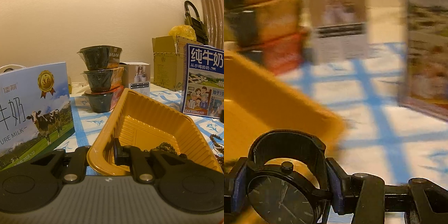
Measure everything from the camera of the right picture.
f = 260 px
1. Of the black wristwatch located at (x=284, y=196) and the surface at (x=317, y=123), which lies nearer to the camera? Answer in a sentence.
Depth-wise, of the black wristwatch located at (x=284, y=196) and the surface at (x=317, y=123), the nearer is the black wristwatch located at (x=284, y=196).
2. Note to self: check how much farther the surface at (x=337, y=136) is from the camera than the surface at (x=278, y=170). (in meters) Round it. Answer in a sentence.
Along the optical axis, the surface at (x=337, y=136) is offset behind the surface at (x=278, y=170) by 0.17 metres.
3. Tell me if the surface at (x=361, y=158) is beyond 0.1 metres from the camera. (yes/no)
yes
